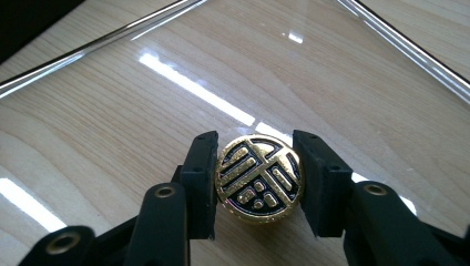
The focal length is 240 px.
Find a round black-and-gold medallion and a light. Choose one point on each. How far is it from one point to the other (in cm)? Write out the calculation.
Round black-and-gold medallion: at (258, 170), depth ~ 7.7 cm
Light: at (13, 193), depth ~ 11.2 cm
Gap in the image plane ~ 11.2 cm
Depth gap = 11.2 - 7.7 = 3.5 cm
Total distance = sqrt(gap in the image plane**2 + depth gap**2) = sqrt(11.2**2 + 3.5**2) = 11.7 cm
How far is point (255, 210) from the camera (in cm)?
7.3
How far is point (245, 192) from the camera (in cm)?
7.5
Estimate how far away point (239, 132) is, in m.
0.126
